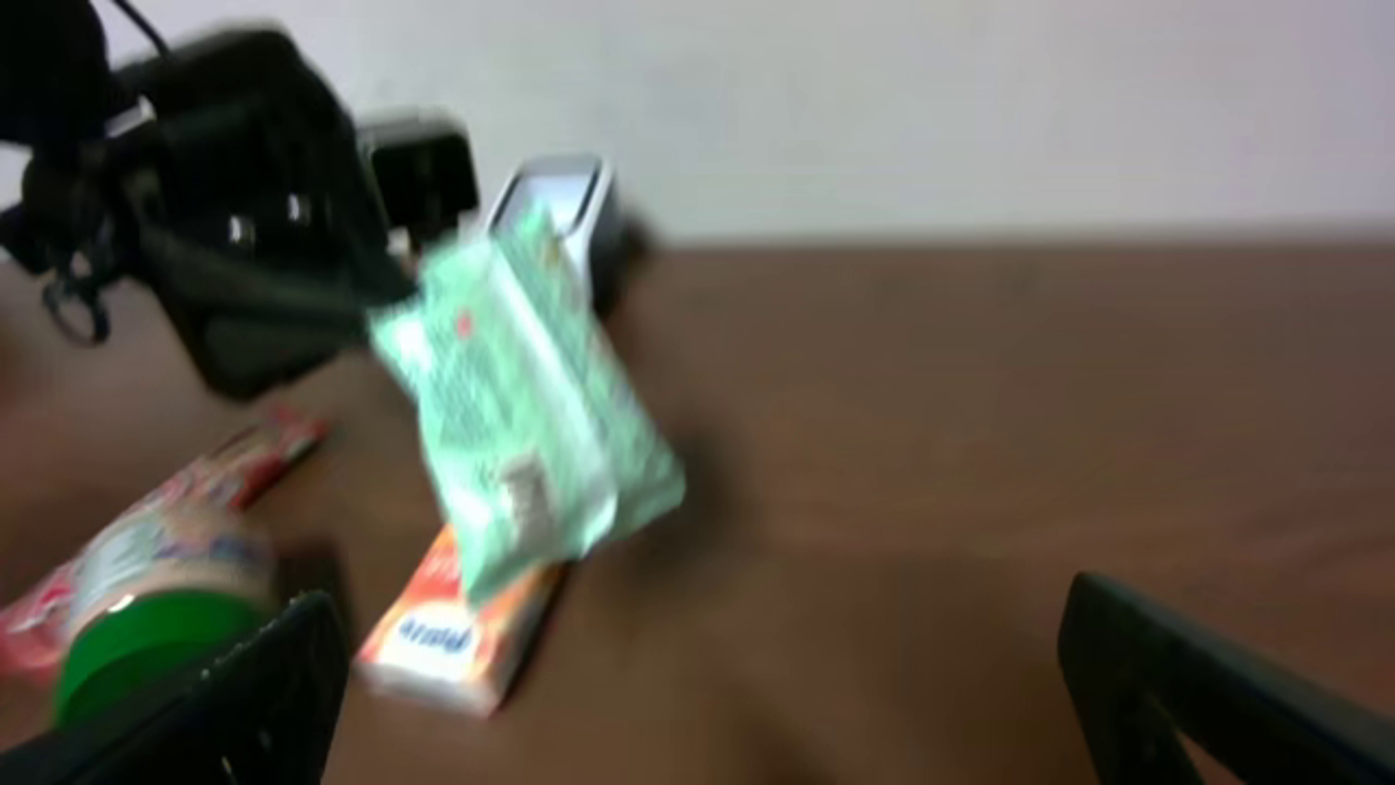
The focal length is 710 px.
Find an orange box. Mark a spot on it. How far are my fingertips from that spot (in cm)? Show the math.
Where the fingertips would meet: at (689, 649), depth ≈ 9.5 cm
Orange box: at (443, 650), depth ≈ 25.6 cm
Ahead = object depth − fingertip depth = 25.6 − 9.5 = 16.1 cm
Right of the fingertips ≈ -9.0 cm
Down from the fingertips ≈ 6.0 cm
Distance = √(ahead² + right² + down²) = √(16.1² + (-9.0)² + 6.0²) = 19.4 cm
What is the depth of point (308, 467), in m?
0.406
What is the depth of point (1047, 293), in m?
0.475
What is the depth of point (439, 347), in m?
0.211
